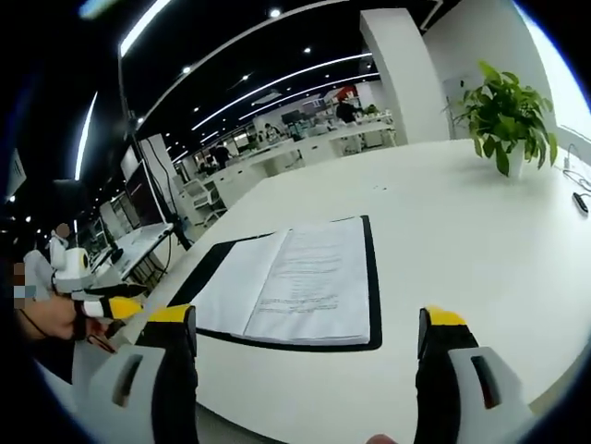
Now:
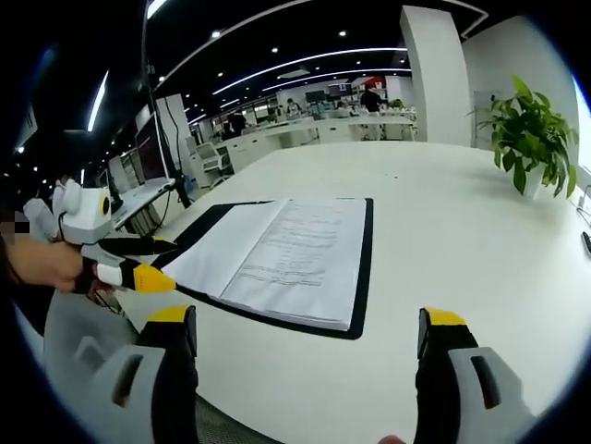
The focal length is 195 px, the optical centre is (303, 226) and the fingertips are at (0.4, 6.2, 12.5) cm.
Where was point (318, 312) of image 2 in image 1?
[338, 331]
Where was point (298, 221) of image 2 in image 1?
[302, 250]
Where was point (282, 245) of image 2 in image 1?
[292, 276]
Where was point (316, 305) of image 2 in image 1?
[336, 326]
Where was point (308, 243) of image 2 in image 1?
[316, 270]
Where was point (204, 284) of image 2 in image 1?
[225, 324]
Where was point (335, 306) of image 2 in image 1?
[353, 323]
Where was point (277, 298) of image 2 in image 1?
[298, 326]
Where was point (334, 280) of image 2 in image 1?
[348, 300]
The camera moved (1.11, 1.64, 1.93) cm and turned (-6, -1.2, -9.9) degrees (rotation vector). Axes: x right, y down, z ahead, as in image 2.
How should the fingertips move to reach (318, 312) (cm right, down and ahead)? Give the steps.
Match in image 1: (338, 331)
Lens distortion: too large to triangulate
Depth ≈ 20.5 cm
Right of the camera ≈ 1.7 cm
Down from the camera ≈ 9.7 cm
Offset = (right, down, depth) - fingertips = (1.7, 9.7, 20.5) - (0.4, 6.2, 12.5) = (1.3, 3.5, 8.0) cm
Would the fingertips close on that exact spot? no
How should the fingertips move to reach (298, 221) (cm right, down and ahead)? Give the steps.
Match in image 1: (302, 250)
Lens distortion: small
Without the rotation = (302, 250) rotated by (6, 1.2, 9.9) degrees = (304, 229)
Disparity in y = 229 - 221 = 8 px, too small to triangulate
Depth ≈ 38.5 cm
Right of the camera = (x - centre x) × depth / focal length = (298 - 303) × 38.5 / 195 = -1.0 cm
Down from the camera = (y - centre y) × depth / focal length = (221 - 226) × 38.5 / 195 = -1.0 cm
Offset = (right, down, depth) - fingertips = (-1.0, -1.0, 38.5) - (0.4, 6.2, 12.5) = (-1.4, -7.2, 26.0) cm
Would the fingertips close on that exact spot? no
